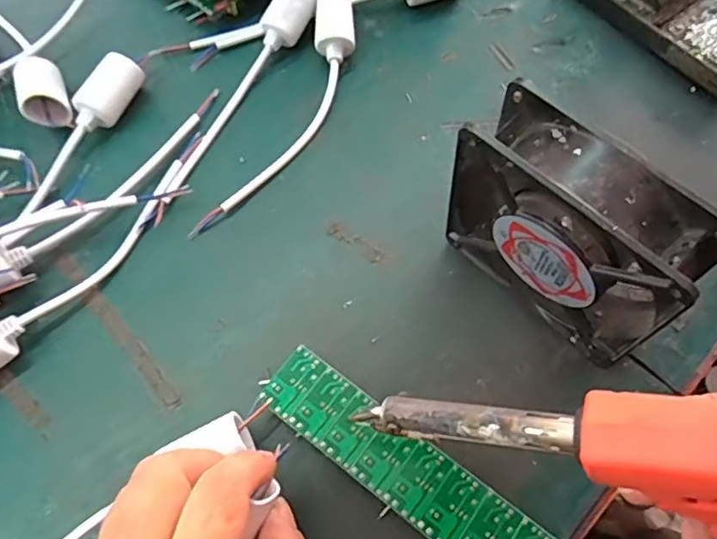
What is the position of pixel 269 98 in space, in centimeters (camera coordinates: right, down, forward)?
(-6.2, -12.1, 40.7)

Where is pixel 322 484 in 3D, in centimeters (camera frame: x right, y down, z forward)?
(-1.8, 11.3, 31.2)

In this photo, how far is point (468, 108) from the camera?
39.3cm

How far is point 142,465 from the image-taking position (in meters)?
0.248

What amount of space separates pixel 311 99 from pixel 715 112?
0.912 feet

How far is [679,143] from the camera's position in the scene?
14.58 inches

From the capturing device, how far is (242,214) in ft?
1.221

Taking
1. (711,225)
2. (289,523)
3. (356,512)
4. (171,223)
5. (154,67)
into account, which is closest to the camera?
(711,225)

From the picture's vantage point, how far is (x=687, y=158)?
14.41 inches

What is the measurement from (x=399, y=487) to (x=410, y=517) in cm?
1.4

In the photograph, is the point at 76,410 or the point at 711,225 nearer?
the point at 711,225

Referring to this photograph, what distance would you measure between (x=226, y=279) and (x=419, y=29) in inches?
9.29

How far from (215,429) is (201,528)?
79 mm

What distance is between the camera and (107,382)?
1.109 feet

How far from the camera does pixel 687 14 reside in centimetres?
40.1

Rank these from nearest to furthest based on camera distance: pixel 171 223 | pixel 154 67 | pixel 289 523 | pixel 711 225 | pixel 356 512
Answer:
1. pixel 711 225
2. pixel 289 523
3. pixel 356 512
4. pixel 171 223
5. pixel 154 67

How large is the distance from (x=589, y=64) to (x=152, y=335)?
346 mm

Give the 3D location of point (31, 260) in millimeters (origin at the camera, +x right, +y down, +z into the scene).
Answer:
(-194, -6, 363)

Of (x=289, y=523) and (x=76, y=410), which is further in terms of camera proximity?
(x=76, y=410)

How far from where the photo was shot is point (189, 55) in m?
0.426

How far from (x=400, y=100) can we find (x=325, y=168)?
2.96 inches

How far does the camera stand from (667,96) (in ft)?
1.263

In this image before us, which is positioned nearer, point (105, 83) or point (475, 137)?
point (475, 137)
